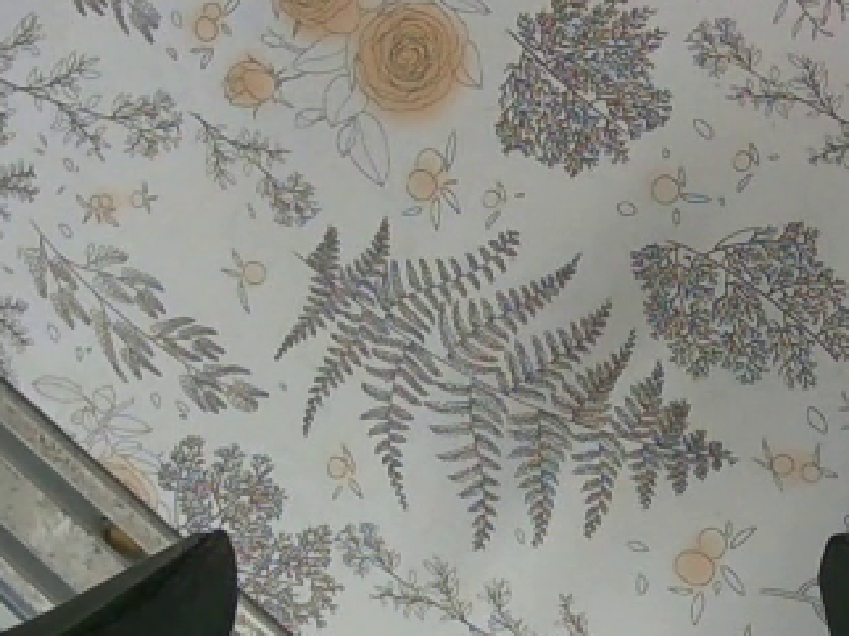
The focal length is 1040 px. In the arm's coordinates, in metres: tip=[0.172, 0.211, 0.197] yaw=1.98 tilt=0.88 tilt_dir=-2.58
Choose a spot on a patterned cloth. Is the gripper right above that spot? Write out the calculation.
Patterned cloth: pixel (552, 199)
Where the gripper would land: (647, 468)
Gap right in the picture ~ -0.031 m
Gap up in the picture ~ 0.089 m
Picture right, in the arm's axes = (cos(yaw), sin(yaw)) = (cos(1.98), sin(1.98)) = (-0.398, 0.917)
Picture up, in the arm's axes = (-sin(yaw), cos(yaw)) = (-0.917, -0.398)
Move = gap right * picture right + gap up * picture up = -0.031 * (-0.398, 0.917) + 0.089 * (-0.917, -0.398) = (-0.069, -0.064) m
New position = tip + move = (0.172, 0.211) + (-0.069, -0.064) = (0.103, 0.147) m
Distance to move = sqrt((-0.069)**2 + (-0.064)**2) = 0.094 m
Lined up (within 0.02 m)? 0.094 >= 0.02, so no
